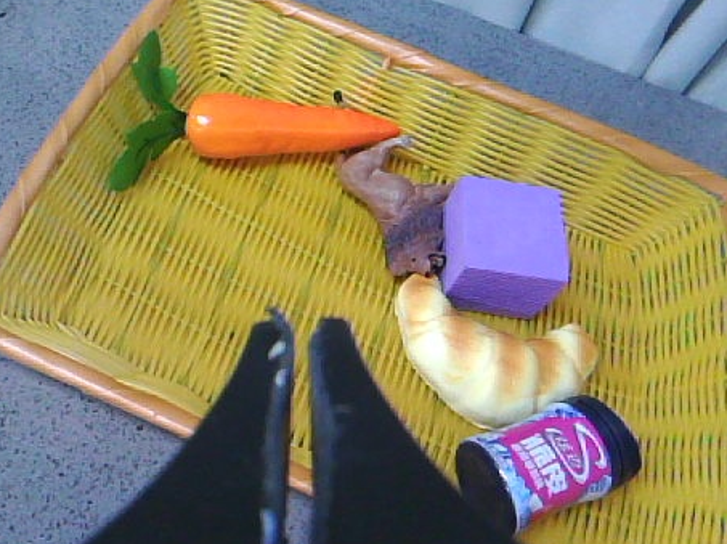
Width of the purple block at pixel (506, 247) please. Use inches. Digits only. 2.6
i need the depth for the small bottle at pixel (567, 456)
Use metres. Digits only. 0.382
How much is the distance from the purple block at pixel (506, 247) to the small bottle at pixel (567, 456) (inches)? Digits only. 4.4
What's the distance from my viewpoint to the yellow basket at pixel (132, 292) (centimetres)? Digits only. 43.7
